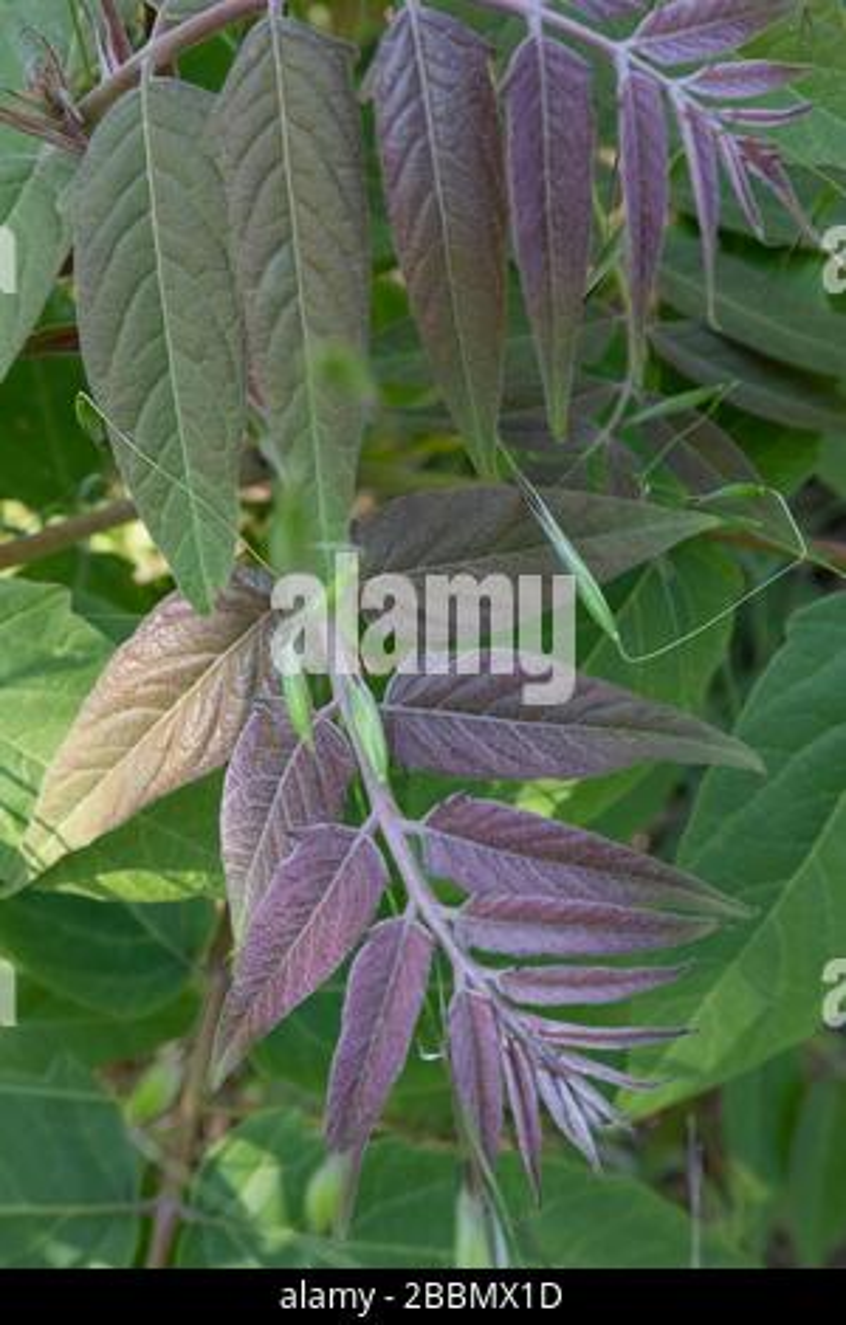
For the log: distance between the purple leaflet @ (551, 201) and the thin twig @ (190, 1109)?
My estimate is 23.0 centimeters.
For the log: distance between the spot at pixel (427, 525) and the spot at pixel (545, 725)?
My estimate is 4.0 centimeters.
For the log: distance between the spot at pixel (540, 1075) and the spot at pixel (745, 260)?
My estimate is 19.6 centimeters.
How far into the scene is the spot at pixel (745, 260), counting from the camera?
Depth: 50.2 centimeters.
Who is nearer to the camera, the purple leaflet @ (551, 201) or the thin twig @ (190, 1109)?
The purple leaflet is nearer.
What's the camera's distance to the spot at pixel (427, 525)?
Around 40.7 centimeters.
